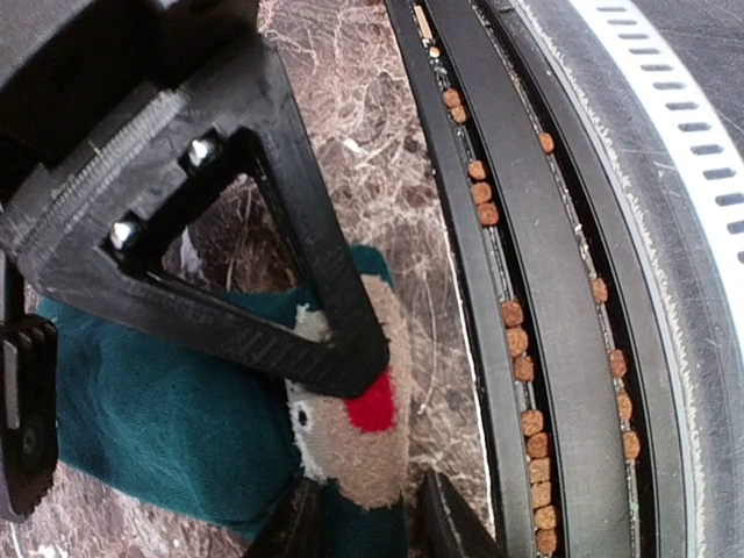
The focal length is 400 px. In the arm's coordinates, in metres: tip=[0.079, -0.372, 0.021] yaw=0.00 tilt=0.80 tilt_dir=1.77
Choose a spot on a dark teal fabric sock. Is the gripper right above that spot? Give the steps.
Dark teal fabric sock: at (169, 423)
Spot straight below the gripper: (375, 484)
Offset right in the image ≈ -0.066 m
Offset up in the image ≈ 0.014 m
Image right, in the arm's axes = (cos(yaw), sin(yaw)) = (cos(0.00), sin(0.00)) = (1.000, 0.000)
Image up, in the arm's axes = (-sin(yaw), cos(yaw)) = (0.000, 1.000)
Move = offset right · image right + offset up · image up = -0.066 · (1.000, 0.000) + 0.014 · (0.000, 1.000) = (-0.066, 0.014) m
New position = tip + move = (0.079, -0.372) + (-0.066, 0.014) = (0.013, -0.358) m
Distance to move = √((-0.066)² + 0.014²) = 0.067 m
Lined up (within 0.02 m)? 0.067 ≥ 0.02, so no
